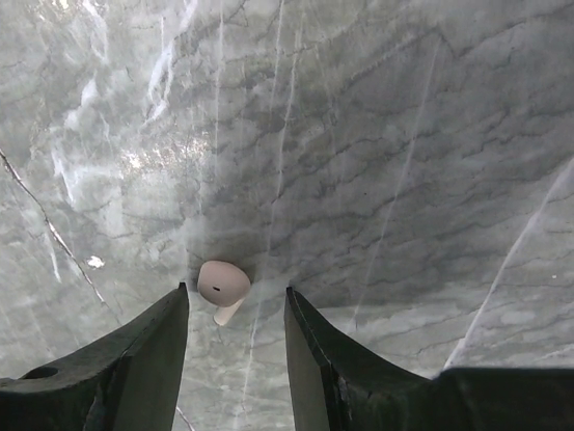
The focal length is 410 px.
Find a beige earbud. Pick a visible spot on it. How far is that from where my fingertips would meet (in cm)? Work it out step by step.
Where the fingertips would meet: at (234, 297), depth ≈ 14.9 cm
Beige earbud: at (224, 285), depth ≈ 14.6 cm
Forward = object depth - fingertip depth = 14.6 - 14.9 = -0.3 cm
Right of the fingertips ≈ -0.3 cm
Down from the fingertips ≈ -0.5 cm
Straight-line distance = sqrt(forward^2 + right^2 + down^2) = sqrt((-0.3)^2 + (-0.3)^2 + (-0.5)^2) = 0.7 cm
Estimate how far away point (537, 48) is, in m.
0.091
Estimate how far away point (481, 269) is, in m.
0.128
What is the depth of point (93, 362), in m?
0.082
